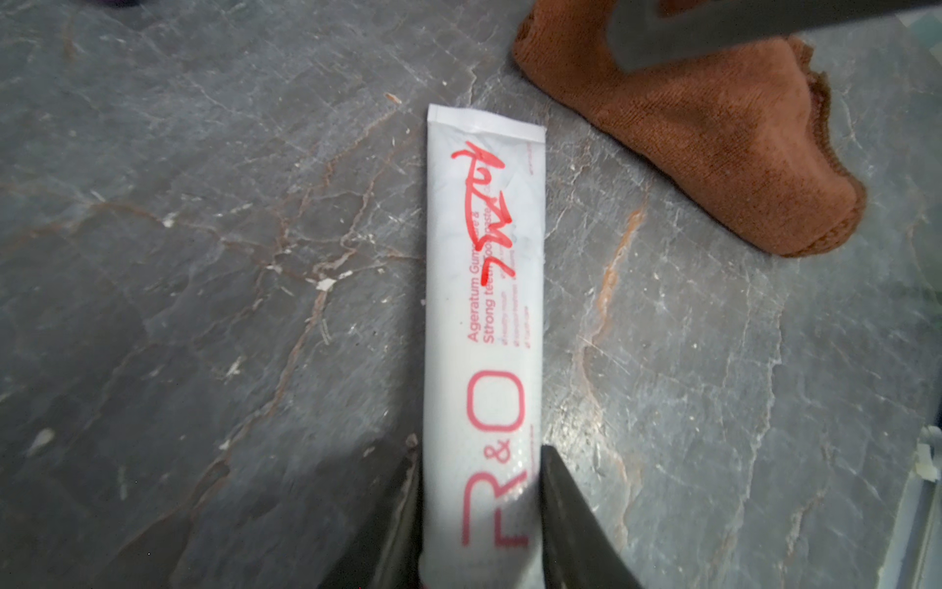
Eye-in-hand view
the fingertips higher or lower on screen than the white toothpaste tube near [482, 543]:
higher
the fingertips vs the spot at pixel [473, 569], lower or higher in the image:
higher
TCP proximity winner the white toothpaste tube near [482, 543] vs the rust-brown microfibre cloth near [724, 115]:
the white toothpaste tube
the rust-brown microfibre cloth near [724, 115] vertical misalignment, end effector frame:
3.4 inches up
